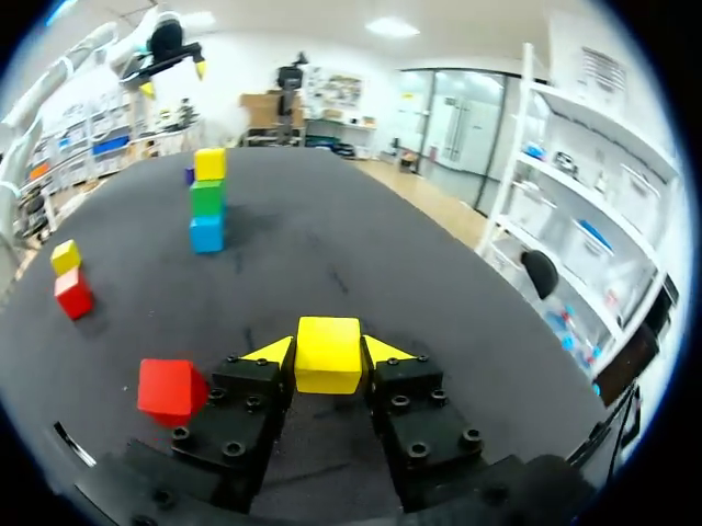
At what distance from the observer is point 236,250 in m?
0.215

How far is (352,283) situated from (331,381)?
11.5 cm

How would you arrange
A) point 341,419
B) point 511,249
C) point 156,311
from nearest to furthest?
1. point 341,419
2. point 156,311
3. point 511,249

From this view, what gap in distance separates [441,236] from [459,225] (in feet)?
8.287

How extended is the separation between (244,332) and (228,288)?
0.152 ft

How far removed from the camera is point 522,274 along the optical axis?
100.4 centimetres

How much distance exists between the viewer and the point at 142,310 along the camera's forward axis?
0.132 meters

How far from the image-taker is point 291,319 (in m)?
0.159

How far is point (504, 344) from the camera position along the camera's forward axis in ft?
0.512

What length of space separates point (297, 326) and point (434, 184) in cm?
439.0

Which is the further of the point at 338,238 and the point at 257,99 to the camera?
the point at 257,99

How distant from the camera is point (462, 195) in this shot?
3.425 m

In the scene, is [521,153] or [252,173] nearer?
[252,173]

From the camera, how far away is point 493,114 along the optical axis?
2.399 m

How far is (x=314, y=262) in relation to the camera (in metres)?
0.219

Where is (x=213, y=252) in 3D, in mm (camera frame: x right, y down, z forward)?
(-120, -2, 207)

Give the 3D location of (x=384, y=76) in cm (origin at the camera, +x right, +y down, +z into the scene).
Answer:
(105.9, -385.1, 380.7)

